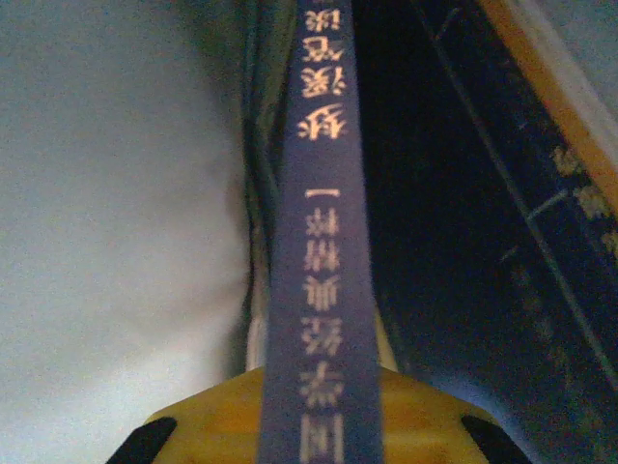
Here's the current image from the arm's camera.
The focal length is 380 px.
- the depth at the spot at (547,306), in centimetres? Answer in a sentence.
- The spot at (547,306) sits 7.5 centimetres from the camera.
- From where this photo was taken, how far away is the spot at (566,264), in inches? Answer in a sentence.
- The range from the camera to the spot at (566,264) is 2.8 inches.
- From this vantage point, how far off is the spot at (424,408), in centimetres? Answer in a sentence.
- The depth of the spot at (424,408) is 6.7 centimetres.
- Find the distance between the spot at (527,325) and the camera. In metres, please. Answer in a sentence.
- The camera is separated from the spot at (527,325) by 0.081 metres.
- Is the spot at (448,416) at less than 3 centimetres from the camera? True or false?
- false
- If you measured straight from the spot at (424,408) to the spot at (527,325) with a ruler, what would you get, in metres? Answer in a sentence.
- Measured in 3D, the distance from the spot at (424,408) to the spot at (527,325) is 0.032 metres.
